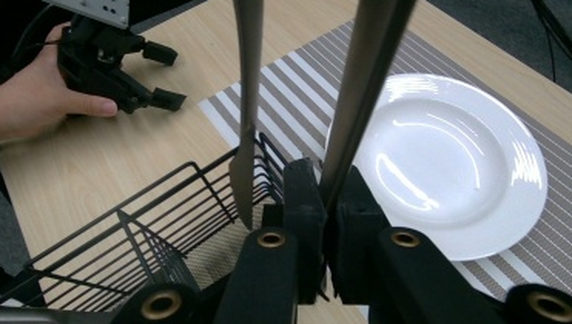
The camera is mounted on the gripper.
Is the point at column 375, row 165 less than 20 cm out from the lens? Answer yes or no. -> No
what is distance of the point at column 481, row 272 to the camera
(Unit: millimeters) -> About 309 mm
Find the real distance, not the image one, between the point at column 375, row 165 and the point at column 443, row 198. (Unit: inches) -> About 2.9 in
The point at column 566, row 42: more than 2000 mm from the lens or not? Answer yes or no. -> No
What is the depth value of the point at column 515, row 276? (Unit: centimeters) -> About 30.5 cm
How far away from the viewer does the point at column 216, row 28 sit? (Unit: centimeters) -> About 49.1 cm
